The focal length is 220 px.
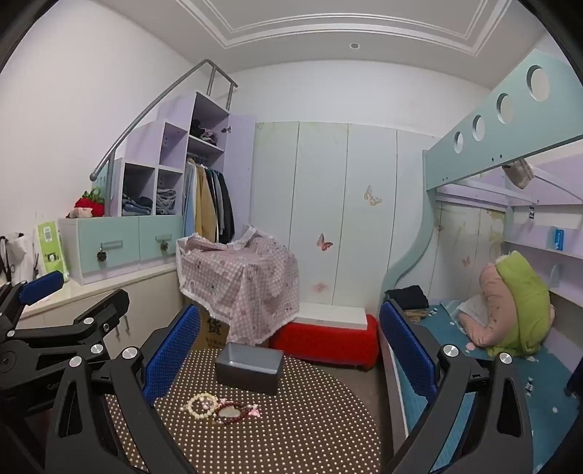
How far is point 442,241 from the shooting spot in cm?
146.1

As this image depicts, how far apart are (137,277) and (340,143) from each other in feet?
5.40

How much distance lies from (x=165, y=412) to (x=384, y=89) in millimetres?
2286

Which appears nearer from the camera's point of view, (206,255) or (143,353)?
(143,353)

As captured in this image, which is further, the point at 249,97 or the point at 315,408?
the point at 249,97

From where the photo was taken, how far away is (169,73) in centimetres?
130.2

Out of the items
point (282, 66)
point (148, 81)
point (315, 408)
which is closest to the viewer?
point (315, 408)

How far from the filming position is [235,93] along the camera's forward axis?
5.910 feet

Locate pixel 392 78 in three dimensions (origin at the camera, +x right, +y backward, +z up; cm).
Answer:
(92.6, -142.9, 144.9)

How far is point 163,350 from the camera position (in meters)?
0.07

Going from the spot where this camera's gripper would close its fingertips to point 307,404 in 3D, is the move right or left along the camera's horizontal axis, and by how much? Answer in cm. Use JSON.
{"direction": "right", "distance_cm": 4.1}

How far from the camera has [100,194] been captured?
87.3 cm

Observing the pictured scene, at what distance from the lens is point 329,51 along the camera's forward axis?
1464mm

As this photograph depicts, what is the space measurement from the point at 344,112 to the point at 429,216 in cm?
106.2

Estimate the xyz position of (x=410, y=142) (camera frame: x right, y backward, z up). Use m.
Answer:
(0.969, -1.457, 0.794)

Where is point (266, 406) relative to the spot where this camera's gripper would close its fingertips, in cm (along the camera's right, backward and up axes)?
(-4.4, -24.8, -30.3)

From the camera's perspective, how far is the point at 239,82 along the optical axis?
1.78m

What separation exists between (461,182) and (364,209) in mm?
772

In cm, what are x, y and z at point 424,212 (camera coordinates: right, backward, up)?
(103.6, -147.2, 23.1)

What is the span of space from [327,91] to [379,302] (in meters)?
1.81

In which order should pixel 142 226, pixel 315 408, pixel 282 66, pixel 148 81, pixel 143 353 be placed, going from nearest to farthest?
1. pixel 143 353
2. pixel 315 408
3. pixel 142 226
4. pixel 148 81
5. pixel 282 66

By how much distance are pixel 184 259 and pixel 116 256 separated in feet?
1.34

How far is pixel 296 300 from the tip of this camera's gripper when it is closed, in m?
1.51

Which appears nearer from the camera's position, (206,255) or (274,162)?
(206,255)

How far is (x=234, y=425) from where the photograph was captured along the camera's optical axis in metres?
0.31

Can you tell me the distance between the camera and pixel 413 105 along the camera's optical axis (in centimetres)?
141.8

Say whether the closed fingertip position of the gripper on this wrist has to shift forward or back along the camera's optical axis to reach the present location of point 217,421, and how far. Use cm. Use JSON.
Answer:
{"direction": "forward", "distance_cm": 18.5}
